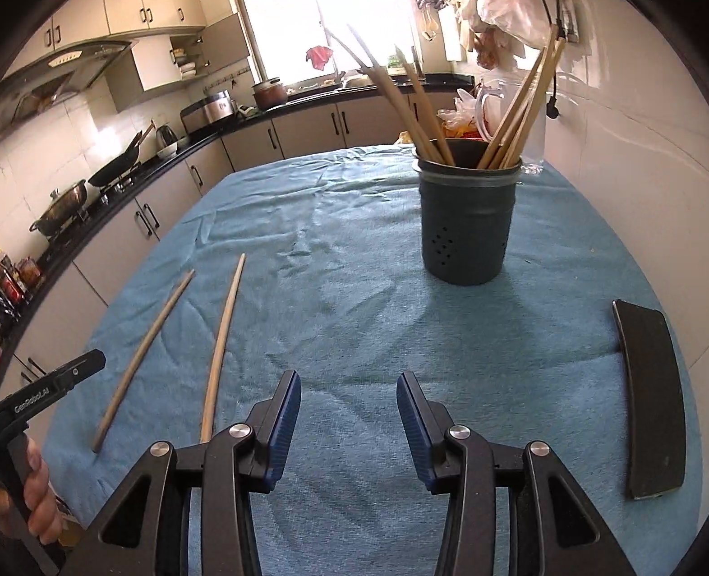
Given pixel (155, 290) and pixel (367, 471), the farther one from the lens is pixel (155, 290).
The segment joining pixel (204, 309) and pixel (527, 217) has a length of 36.8 centimetres.
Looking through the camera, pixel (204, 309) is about 24.8 centimetres away.
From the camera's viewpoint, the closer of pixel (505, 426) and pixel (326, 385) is pixel (505, 426).
